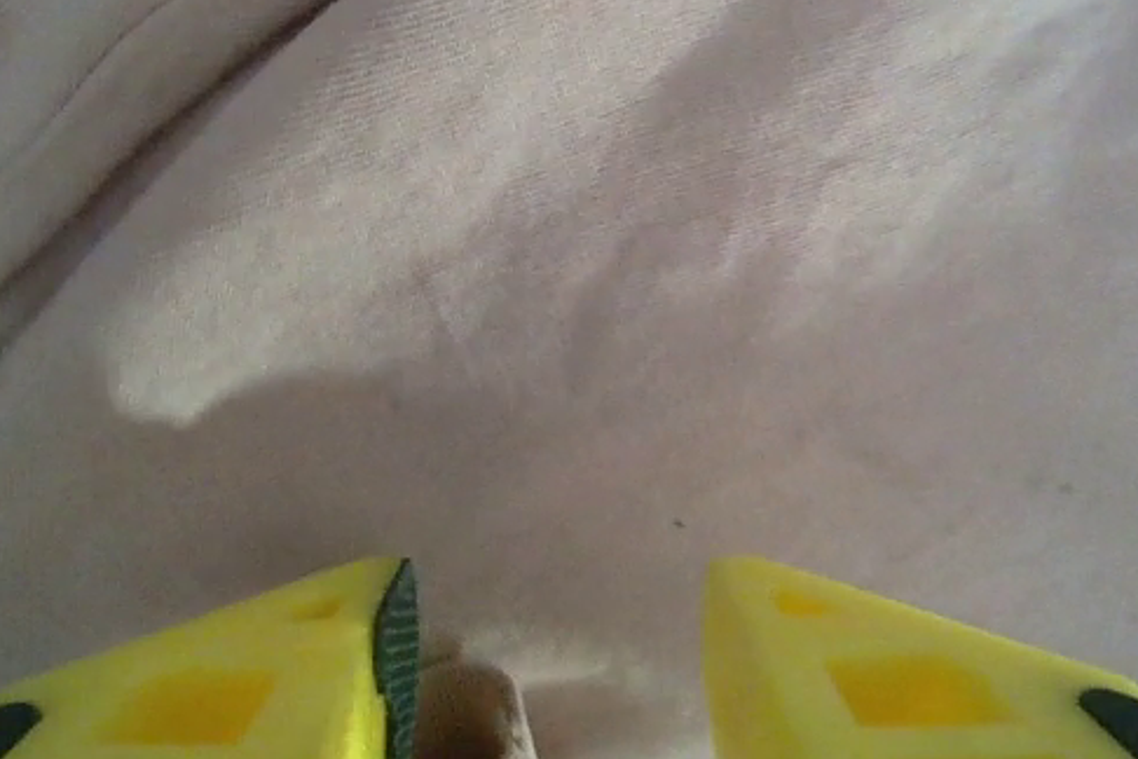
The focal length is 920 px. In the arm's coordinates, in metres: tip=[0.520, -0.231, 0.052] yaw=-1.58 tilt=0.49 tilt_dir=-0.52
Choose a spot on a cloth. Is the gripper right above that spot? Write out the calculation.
Cloth: at (570, 169)
Where the gripper would land: (509, 533)
Gap right in the picture ≈ 0.008 m
Gap up in the picture ≈ 0.045 m
Picture right, in the arm's axes = (cos(yaw), sin(yaw)) = (cos(-1.58), sin(-1.58)) = (-0.009, -1.000)
Picture up, in the arm's axes = (-sin(yaw), cos(yaw)) = (1.000, -0.009)
Move = gap right × picture right + gap up × picture up = 0.008 × (-0.009, -1.000) + 0.045 × (1.000, -0.009) = (0.045, -0.008) m
Target = tip + move = (0.520, -0.231) + (0.045, -0.008) = (0.565, -0.239) m
Length of the move = √(0.045² + (-0.008)²) = 0.046 m
Lined up (within 0.02 m)? 0.046 ≥ 0.02, so no
